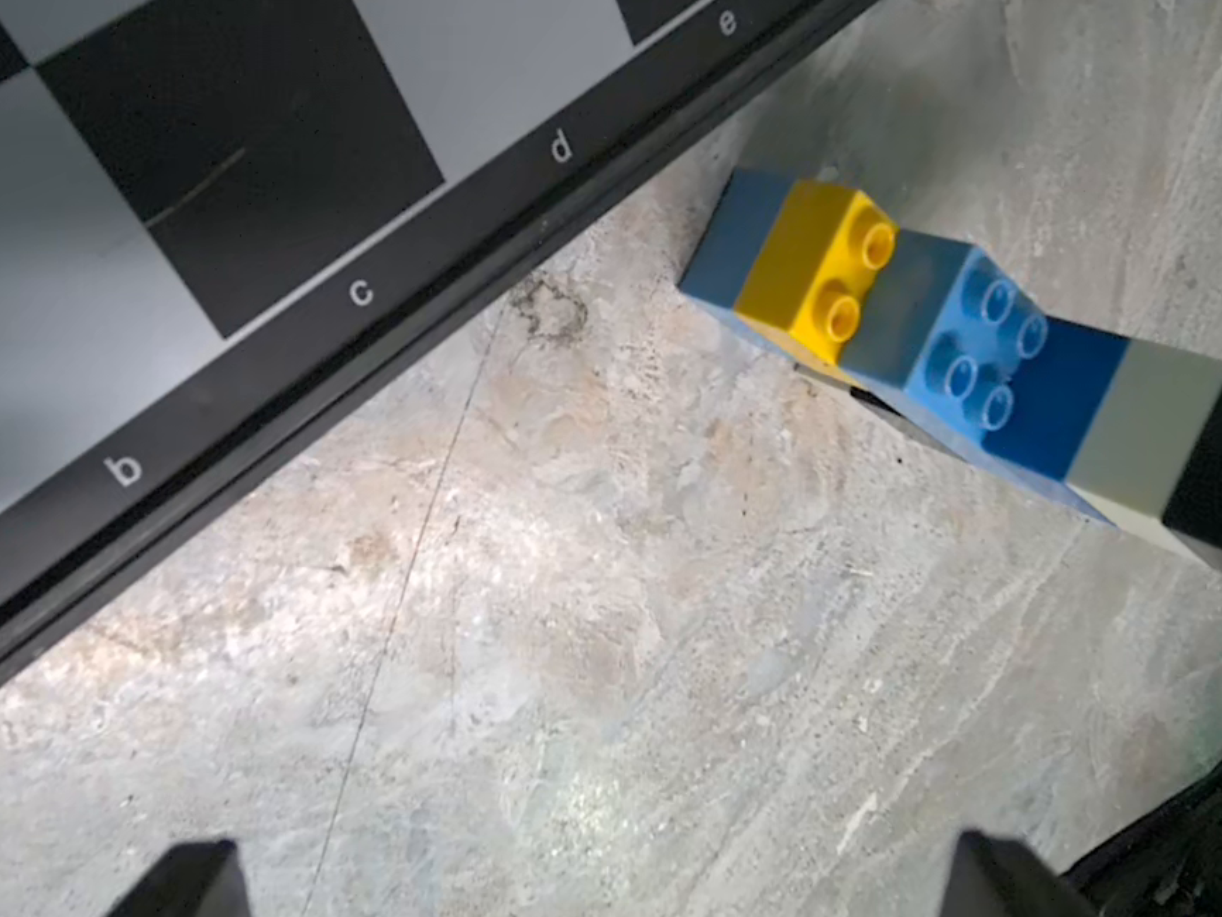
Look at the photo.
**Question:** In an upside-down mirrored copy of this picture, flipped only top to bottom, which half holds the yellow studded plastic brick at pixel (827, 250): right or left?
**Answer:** Right

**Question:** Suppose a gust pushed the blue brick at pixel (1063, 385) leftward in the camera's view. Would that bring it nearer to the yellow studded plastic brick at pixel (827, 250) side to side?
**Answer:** Yes

